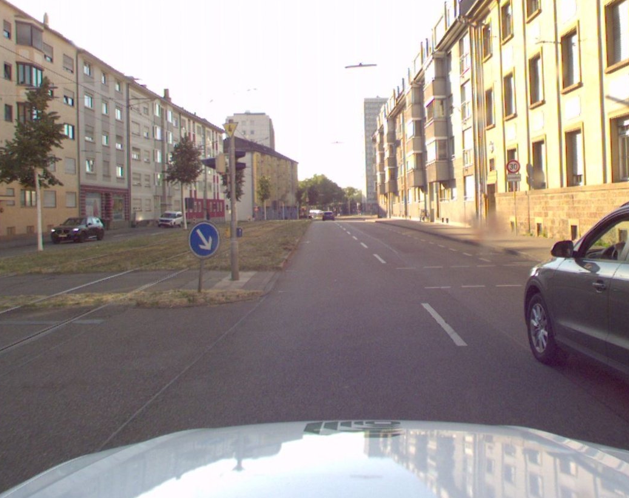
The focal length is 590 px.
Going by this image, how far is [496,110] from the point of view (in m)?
27.8

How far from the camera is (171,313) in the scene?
918 cm

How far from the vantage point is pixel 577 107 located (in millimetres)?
19157

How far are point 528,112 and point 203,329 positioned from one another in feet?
65.8

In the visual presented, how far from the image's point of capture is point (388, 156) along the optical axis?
67273mm

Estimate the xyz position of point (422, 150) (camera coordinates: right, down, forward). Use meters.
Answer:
(9.11, -8.13, 48.28)

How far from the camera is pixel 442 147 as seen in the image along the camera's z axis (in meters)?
38.8

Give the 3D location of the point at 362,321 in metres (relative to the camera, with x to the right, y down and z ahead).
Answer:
(0.68, 0.96, 8.10)

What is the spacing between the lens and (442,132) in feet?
127

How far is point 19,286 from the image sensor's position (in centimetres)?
1333

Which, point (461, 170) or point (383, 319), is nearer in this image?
point (383, 319)

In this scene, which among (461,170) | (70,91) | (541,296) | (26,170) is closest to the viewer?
(541,296)

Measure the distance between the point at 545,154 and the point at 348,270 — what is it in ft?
38.2

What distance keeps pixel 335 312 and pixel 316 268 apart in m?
6.82

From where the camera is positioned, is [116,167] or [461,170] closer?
[461,170]

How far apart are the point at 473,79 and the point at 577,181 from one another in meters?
13.3

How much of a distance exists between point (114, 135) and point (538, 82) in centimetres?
4593

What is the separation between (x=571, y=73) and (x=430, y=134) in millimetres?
20302

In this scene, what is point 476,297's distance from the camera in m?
9.82

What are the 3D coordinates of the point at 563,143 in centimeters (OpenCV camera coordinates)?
(902, -377, 2055)

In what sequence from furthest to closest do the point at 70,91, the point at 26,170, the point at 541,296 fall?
the point at 70,91
the point at 26,170
the point at 541,296

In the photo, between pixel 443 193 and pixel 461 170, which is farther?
pixel 443 193

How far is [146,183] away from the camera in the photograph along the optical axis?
68225mm
